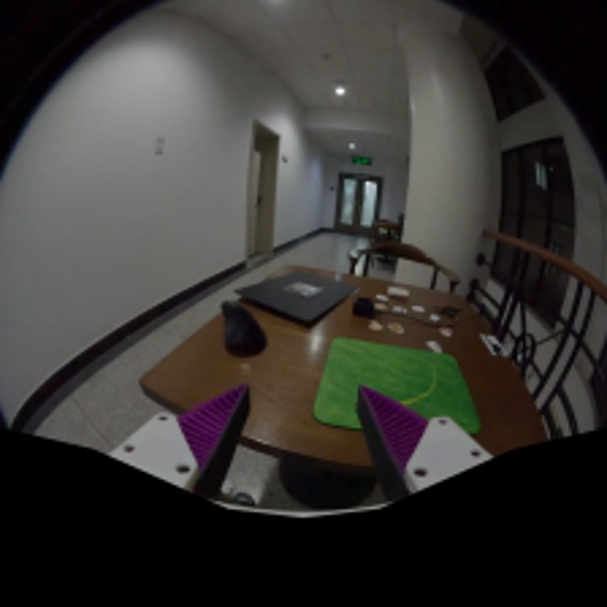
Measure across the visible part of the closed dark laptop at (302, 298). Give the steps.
Physical size ≈ 26.3 cm
Opposite edges: (242, 298), (345, 298)
Apparent size = 345 - 242 = 103 px
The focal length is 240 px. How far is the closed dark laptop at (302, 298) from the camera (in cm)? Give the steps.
Distance from the camera = focal length · physical size / apparent size = 240 · 26.3 / 103 = 61.3 cm
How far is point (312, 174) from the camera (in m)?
4.96
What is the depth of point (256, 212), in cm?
350.8
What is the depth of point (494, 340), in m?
0.47
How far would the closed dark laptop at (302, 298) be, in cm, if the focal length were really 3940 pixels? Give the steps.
Distance from the camera = focal length · physical size / apparent size = 3940 · 26.3 / 103 = 1006.0 cm
